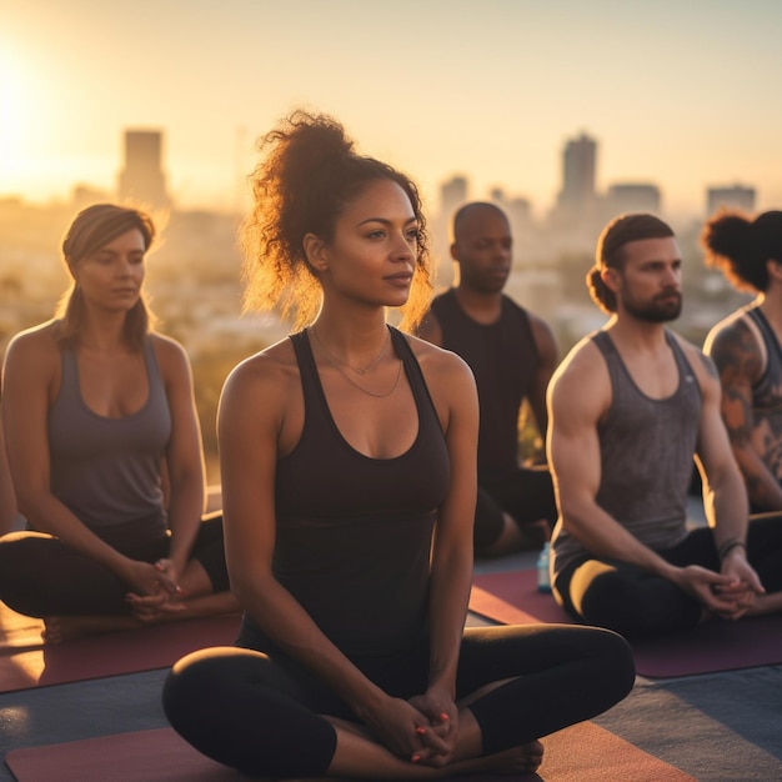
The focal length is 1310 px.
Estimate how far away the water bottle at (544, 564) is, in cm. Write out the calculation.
Opposite edges: (545, 542), (546, 593)
Real span ≈ 16.3 cm
Apparent span = √((546 - 545)² + (593 - 542)²) = 51 px
Depth = focal length · real span / apparent span = 1310 · 16.3 / 51 = 418.7 cm
